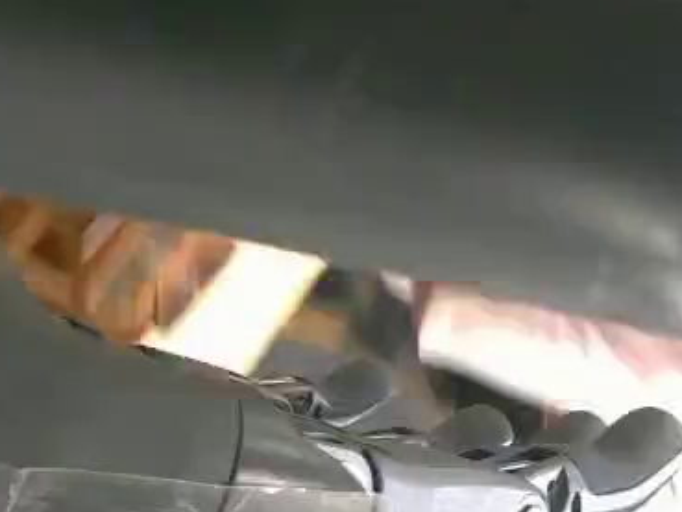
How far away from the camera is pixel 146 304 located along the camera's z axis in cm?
34.9

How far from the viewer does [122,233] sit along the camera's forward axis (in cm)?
34.2

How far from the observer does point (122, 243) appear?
1.123 ft

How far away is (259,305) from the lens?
0.705 metres
